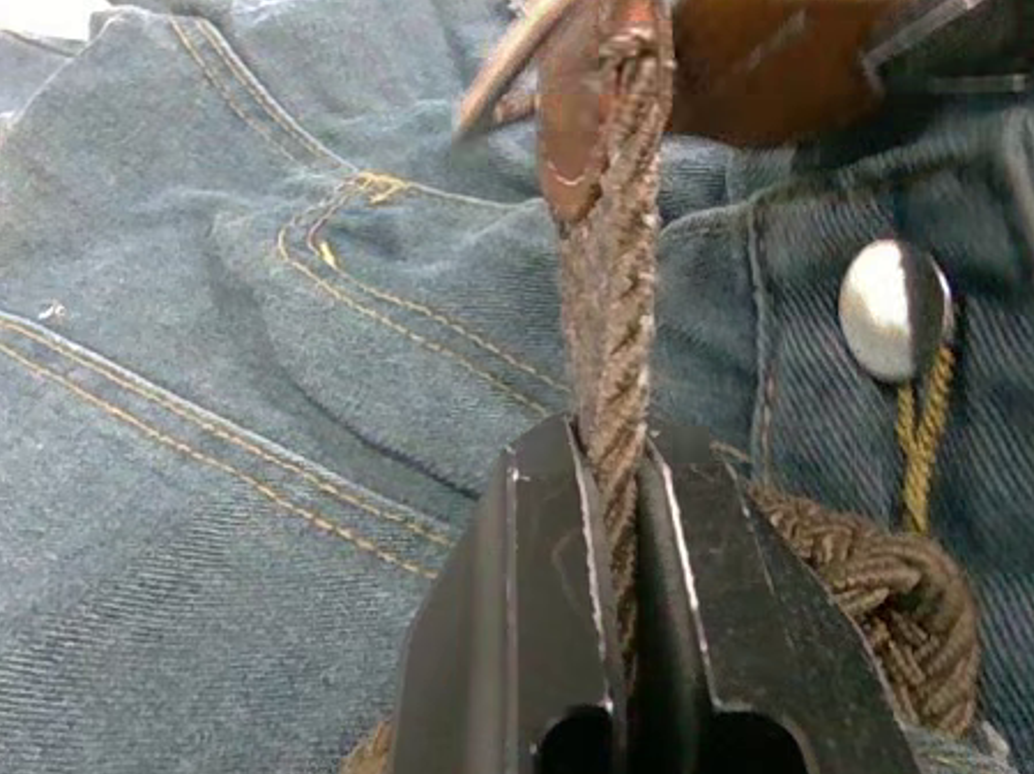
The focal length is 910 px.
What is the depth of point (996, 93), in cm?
10.5
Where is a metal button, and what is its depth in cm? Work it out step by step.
Pixel: (894, 309)
Edges: (850, 265), (937, 352)
Size in the image = sqrt((937 - 850)^2 + (352 - 265)^2) = 123 px
Real size: about 1.6 cm
Distance from the camera = focal length * real size / size in the image = 910 * 1.6 / 123 = 11.8 cm
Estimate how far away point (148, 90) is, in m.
0.26
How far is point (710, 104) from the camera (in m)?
0.11
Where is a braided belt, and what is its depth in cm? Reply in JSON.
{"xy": [887, 588], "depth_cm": 9.8}
